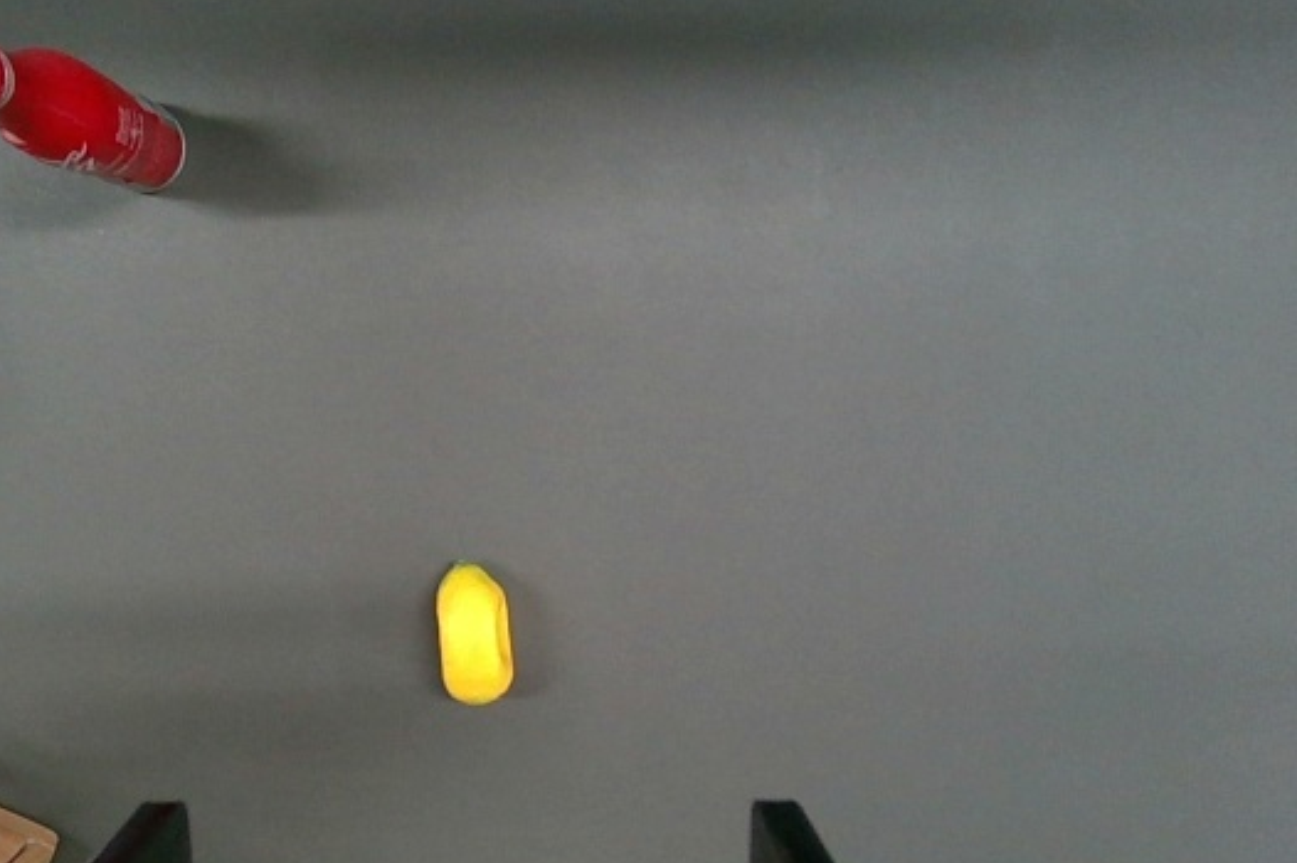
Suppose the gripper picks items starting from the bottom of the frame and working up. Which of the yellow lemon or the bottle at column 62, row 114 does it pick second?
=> The bottle.
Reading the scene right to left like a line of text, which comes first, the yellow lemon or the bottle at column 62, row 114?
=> The yellow lemon.
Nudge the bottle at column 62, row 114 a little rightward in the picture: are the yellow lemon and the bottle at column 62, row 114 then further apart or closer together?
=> Closer together.
